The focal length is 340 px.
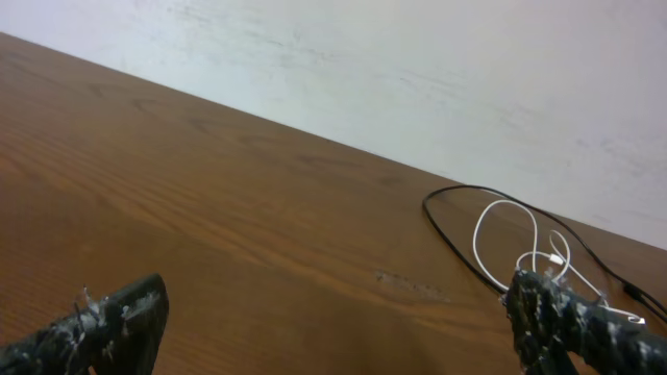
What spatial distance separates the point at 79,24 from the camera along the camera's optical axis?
0.65 metres

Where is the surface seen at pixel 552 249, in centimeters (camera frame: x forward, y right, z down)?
(49.2, 32.6, 9.3)

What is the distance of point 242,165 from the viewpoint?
19.07 inches

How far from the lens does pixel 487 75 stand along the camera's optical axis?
0.53 metres

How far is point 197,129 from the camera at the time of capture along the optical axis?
1.779 feet

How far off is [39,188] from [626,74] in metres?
0.76

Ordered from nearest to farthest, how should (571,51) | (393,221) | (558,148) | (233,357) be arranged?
(233,357)
(393,221)
(571,51)
(558,148)

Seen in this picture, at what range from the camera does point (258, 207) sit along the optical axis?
40.9 centimetres

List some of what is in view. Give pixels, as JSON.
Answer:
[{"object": "black cable", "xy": [443, 239]}, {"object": "white cable", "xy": [476, 229]}]

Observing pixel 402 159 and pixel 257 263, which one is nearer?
pixel 257 263

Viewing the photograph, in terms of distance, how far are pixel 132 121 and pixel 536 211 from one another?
0.68m

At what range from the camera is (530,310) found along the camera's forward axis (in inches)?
3.05

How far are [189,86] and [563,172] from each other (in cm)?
69.4

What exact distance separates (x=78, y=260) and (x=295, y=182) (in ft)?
0.86

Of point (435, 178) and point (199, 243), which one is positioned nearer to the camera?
point (199, 243)

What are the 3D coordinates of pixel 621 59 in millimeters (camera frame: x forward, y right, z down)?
(476, 413, -179)

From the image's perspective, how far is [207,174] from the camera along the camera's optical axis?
44.3 cm

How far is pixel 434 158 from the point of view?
60.6 cm
